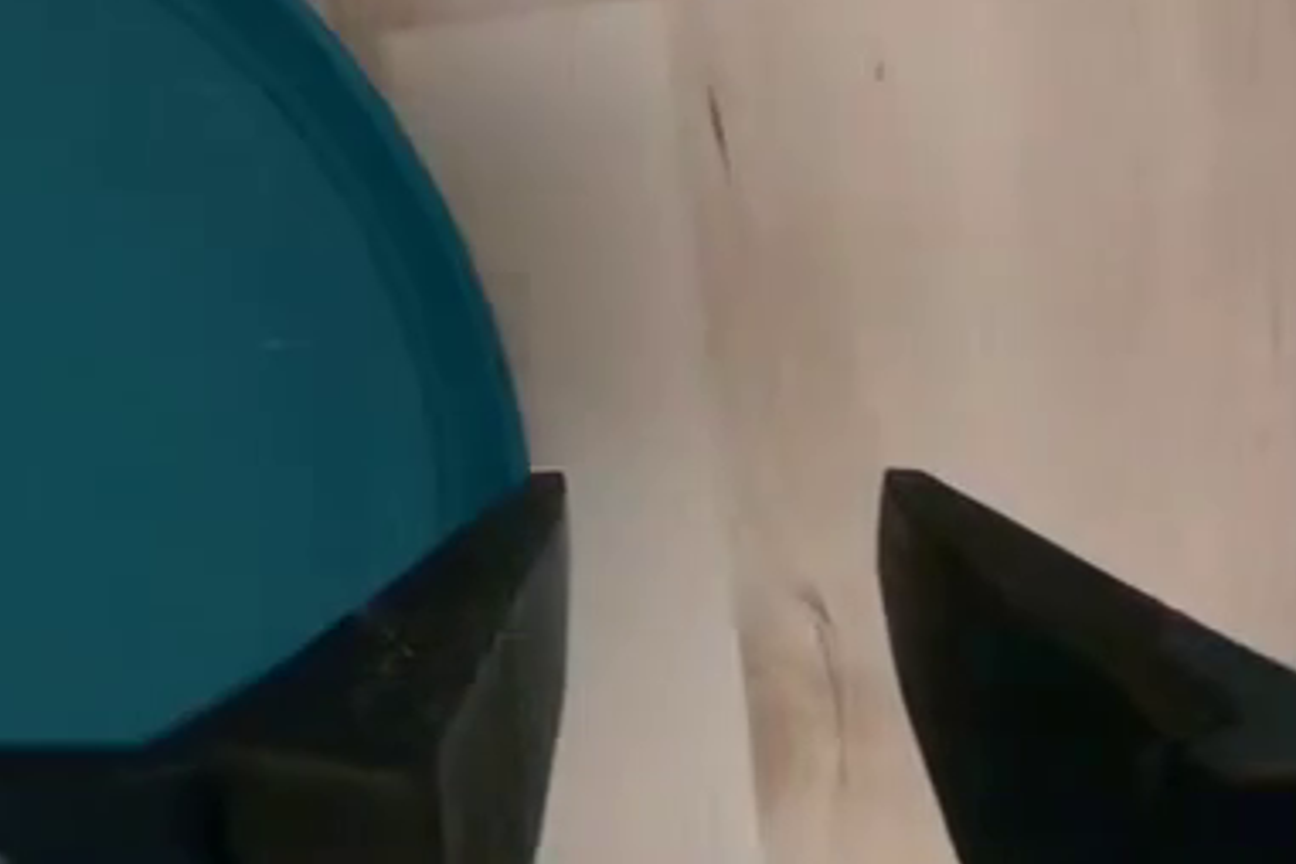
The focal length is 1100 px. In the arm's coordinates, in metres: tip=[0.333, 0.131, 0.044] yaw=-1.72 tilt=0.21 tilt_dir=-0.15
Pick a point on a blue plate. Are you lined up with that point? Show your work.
Blue plate: at (32, 386)
Where the gripper would land: (705, 393)
Offset right in the picture ≈ -0.098 m
Offset up in the picture ≈ 0.001 m
Picture right, in the arm's axes = (cos(yaw), sin(yaw)) = (cos(-1.72), sin(-1.72)) = (-0.149, -0.989)
Picture up, in the arm's axes = (-sin(yaw), cos(yaw)) = (0.989, -0.149)
Move = offset right · picture right + offset up · picture up = -0.098 · (-0.149, -0.989) + 0.001 · (0.989, -0.149) = (0.016, 0.097) m
Target = tip + move = (0.333, 0.131) + (0.016, 0.097) = (0.349, 0.228) m
Distance to move = √(0.016² + 0.097²) = 0.098 m
Lined up (within 0.02 m)? 0.098 ≥ 0.02, so no
